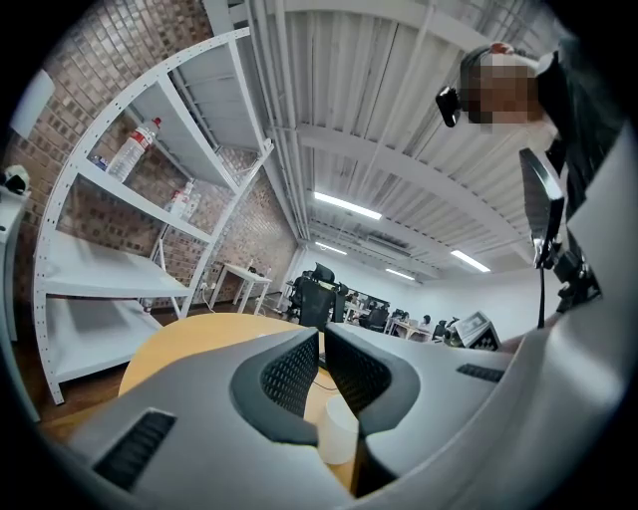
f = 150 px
* **camera-to-surface at <233, 279> distance:** 2.35 m
* **deeper object, the surface at <342, 159> vs the surface at <313, 170>:** the surface at <313, 170>
* **range delta the surface at <263, 266> minus the surface at <249, 216>:** 1.22 m
* **the surface at <410, 219> depth estimate:** 2.99 m
* **depth to the surface at <195, 304>:** 1.63 m
